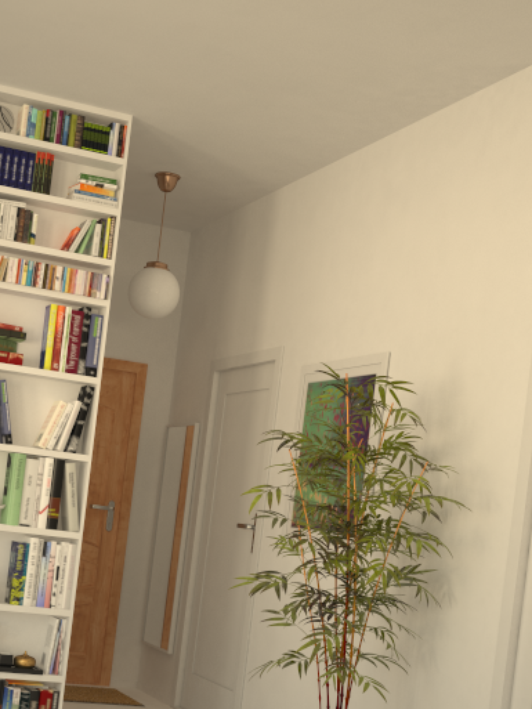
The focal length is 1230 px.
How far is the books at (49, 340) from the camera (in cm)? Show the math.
Edge pixels: (53, 303), (44, 368)
Physical size: about 30.0 cm
Apparent size = sqrt((53 - 44)^2 + (368 - 303)^2) = 66 px
Distance from the camera = focal length * physical size / apparent size = 1230 * 30.0 / 66 = 559.1 cm
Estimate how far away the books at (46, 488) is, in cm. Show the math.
Edge pixels: (48, 456), (41, 529)
Physical size: about 33.5 cm
Apparent size = sqrt((48 - 41)^2 + (529 - 456)^2) = 73 px
Distance from the camera = focal length * physical size / apparent size = 1230 * 33.5 / 73 = 564.5 cm
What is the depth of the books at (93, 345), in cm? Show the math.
Edge pixels: (99, 314), (89, 376)
Physical size: about 28.9 cm
Apparent size = sqrt((99 - 89)^2 + (376 - 314)^2) = 63 px
Distance from the camera = focal length * physical size / apparent size = 1230 * 28.9 / 63 = 564.2 cm
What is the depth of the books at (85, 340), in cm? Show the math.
Edge pixels: (88, 306), (80, 374)
Physical size: about 31.6 cm
Apparent size = sqrt((88 - 80)^2 + (374 - 306)^2) = 68 px
Distance from the camera = focal length * physical size / apparent size = 1230 * 31.6 / 68 = 571.6 cm
